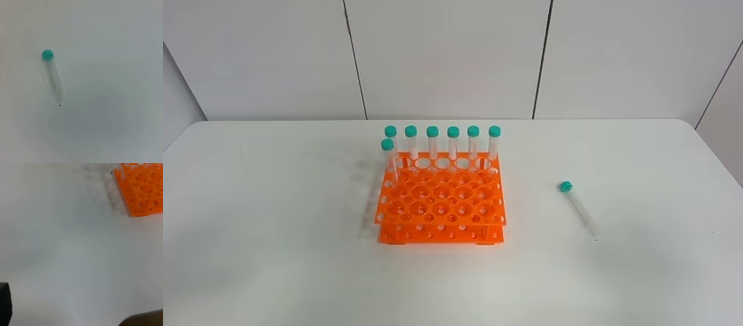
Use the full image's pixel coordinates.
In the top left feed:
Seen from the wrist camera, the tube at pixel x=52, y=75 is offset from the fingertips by 69 mm to the left.
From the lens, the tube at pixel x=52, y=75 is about 511 mm away.
